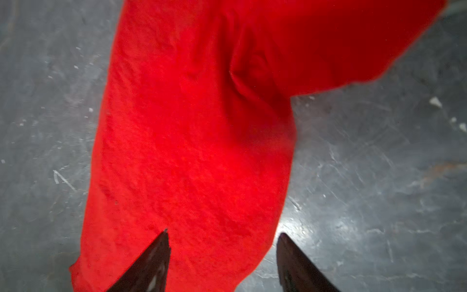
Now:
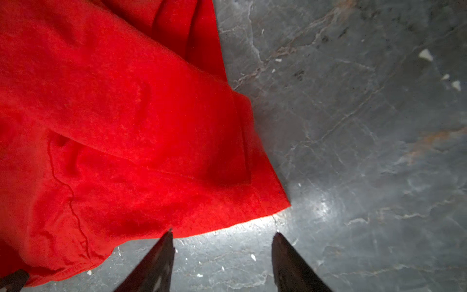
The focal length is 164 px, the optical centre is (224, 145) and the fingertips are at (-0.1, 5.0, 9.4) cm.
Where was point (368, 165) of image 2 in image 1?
[384, 185]
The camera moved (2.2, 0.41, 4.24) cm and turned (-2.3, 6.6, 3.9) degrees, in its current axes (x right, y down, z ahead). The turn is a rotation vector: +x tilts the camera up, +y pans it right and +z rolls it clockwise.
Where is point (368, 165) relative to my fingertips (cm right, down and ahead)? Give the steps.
Same point in image 1: (384, 185)
Lens distortion: small
Corrected for the turn = (384, 185) rotated by (2.3, -6.6, -3.9) degrees = (352, 165)
Parallax in x = 352 - 368 = -16 px
Pixels from centre = 352 - 224 = 128 px
Depth = (focal length × move right - pixels from centre × move ahead) / parallax = (164 × 2.2 - 128 × 4.24) / (-16) = (360.8 - 542.72) / (-16) = -181.92 / (-16) = 11.4 cm
Right of the camera = (x - centre x) × depth / focal length = (368 - 224) × 11.4 / 164 = 10.0 cm
Down from the camera = (y - centre y) × depth / focal length = (165 - 145) × 11.4 / 164 = 1.4 cm
Offset = (right, down, depth) - fingertips = (10.0, 1.4, 11.4) - (-0.1, 5.0, 9.4) = (10.1, -3.6, 2.0) cm
Between the fingers? no
